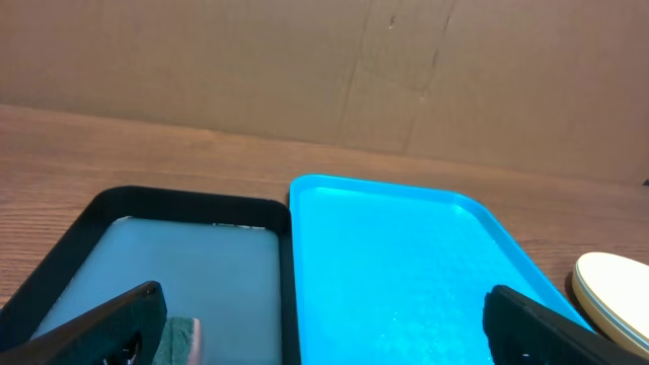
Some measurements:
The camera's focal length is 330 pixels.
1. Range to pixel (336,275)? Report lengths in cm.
Around 34.1 cm
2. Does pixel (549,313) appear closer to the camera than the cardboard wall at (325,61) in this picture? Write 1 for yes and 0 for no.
1
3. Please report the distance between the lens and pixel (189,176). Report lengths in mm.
Around 442 mm
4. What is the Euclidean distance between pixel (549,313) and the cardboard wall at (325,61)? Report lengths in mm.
Around 542 mm
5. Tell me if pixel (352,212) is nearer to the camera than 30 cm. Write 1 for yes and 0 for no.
0
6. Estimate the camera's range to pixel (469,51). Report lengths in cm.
Around 59.0 cm
